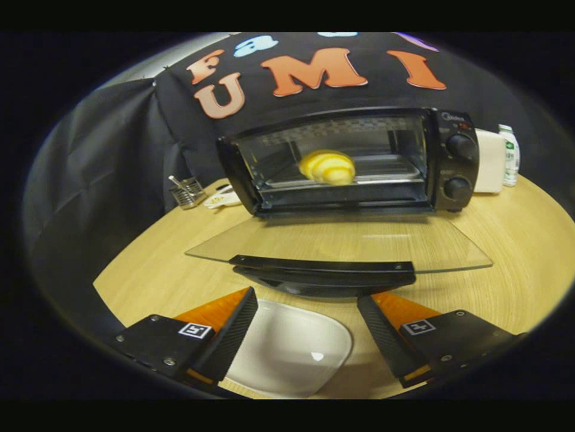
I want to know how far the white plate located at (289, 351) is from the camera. 0.140 m
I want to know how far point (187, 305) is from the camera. 0.235 m
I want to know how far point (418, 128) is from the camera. 0.170 m
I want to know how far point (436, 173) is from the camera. 0.186 m
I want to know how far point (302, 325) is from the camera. 0.162 m
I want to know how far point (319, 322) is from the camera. 0.158 m
